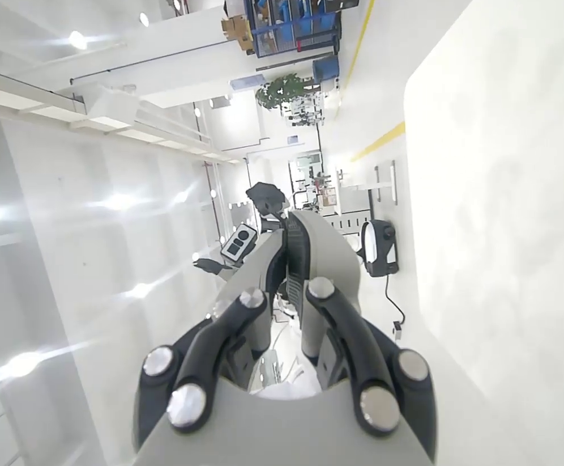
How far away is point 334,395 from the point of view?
62 mm

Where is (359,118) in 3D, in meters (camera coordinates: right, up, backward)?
(1.151, 1.709, -3.678)

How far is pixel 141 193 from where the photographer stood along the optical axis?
17.786 ft

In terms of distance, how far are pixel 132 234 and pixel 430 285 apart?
559.5 centimetres

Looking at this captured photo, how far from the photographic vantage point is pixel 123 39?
4374 millimetres

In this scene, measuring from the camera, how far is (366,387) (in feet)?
0.202

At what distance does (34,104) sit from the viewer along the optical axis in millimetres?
3625

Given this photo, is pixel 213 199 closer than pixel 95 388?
No

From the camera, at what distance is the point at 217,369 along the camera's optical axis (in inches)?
2.70

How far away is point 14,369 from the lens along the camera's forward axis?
3.376 meters

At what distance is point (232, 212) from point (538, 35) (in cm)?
811.9

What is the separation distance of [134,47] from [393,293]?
19.137ft

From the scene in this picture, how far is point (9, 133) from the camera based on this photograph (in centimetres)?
350.2

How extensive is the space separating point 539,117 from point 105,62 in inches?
241.41

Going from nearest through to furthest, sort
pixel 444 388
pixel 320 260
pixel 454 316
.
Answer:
pixel 320 260
pixel 454 316
pixel 444 388

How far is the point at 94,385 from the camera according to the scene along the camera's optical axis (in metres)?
4.073

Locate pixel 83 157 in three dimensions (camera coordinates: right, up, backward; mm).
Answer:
(-3443, 1321, -4403)

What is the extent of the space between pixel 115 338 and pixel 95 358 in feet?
1.259

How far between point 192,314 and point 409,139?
6.622 metres

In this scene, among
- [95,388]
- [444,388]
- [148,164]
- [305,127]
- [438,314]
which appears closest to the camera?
[438,314]

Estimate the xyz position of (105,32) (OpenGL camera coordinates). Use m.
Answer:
(-3.227, 3.686, -4.592)

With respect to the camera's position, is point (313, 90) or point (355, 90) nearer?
point (355, 90)

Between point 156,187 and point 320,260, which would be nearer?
point 320,260
